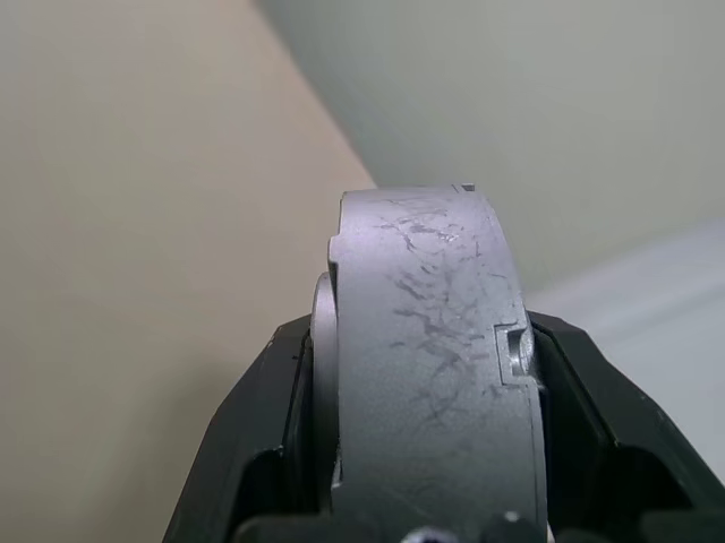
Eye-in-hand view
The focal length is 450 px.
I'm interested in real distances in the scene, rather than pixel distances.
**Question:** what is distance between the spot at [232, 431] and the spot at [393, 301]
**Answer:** 3.1 cm

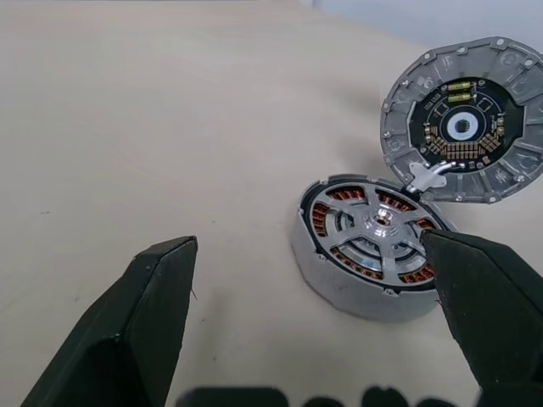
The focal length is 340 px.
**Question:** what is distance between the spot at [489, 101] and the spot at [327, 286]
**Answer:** 12.5 cm

